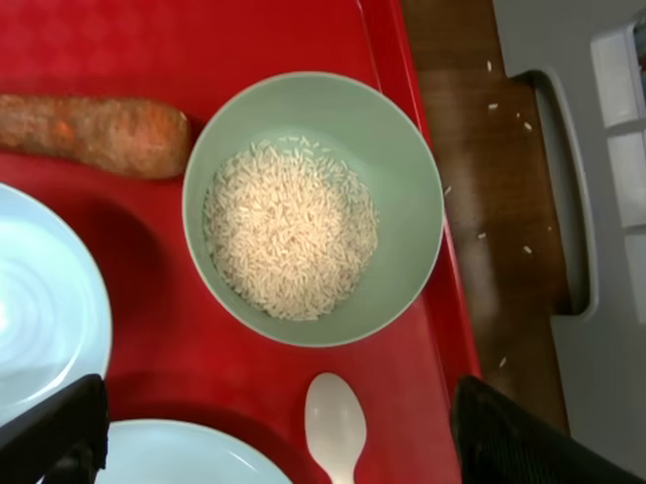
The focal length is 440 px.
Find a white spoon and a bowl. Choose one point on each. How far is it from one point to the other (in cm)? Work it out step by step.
White spoon: at (334, 412), depth ≈ 23.2 cm
Bowl: at (319, 106), depth ≈ 20.8 cm
Gap in the image plane ≈ 15.5 cm
Depth gap = 23.2 - 20.8 = 2.4 cm
Distance = √(gap in the image plane² + depth gap²) = √(15.5² + 2.4²) = 15.7 cm
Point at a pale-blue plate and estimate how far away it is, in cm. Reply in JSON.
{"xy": [164, 451], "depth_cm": 21.2}
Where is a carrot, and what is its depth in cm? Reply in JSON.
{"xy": [119, 135], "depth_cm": 18.2}
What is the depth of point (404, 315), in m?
0.250
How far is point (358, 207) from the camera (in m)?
0.235
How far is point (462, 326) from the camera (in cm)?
24.3
